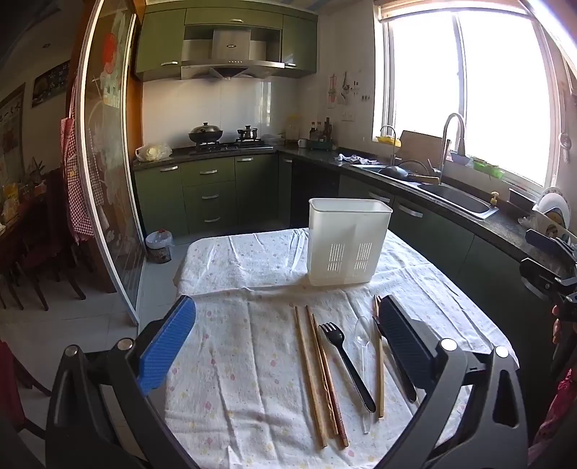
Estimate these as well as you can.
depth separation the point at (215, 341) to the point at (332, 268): 105 millimetres
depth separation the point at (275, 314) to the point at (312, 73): 1529 millimetres
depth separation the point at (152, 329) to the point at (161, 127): 1700 millimetres
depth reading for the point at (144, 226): 1699 millimetres
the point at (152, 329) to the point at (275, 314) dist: 298 millimetres
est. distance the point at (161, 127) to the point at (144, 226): 1003 millimetres
